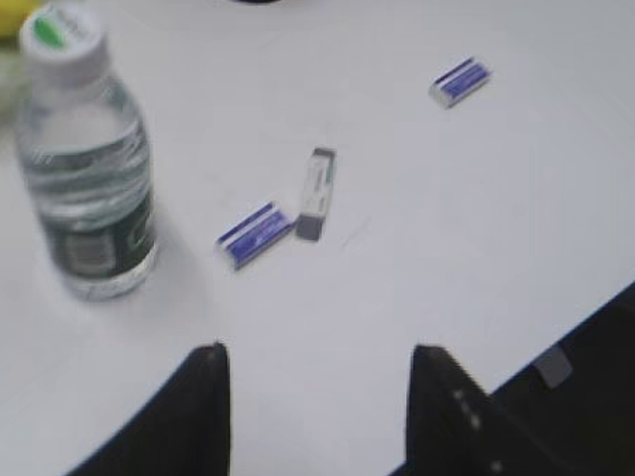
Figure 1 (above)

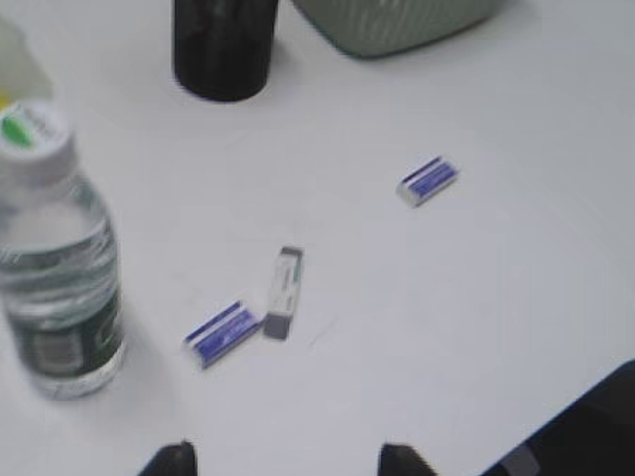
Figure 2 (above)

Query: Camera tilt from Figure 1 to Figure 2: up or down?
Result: Up.
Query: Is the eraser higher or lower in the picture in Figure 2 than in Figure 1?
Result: Lower.
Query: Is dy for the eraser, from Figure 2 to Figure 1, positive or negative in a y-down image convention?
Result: Negative.
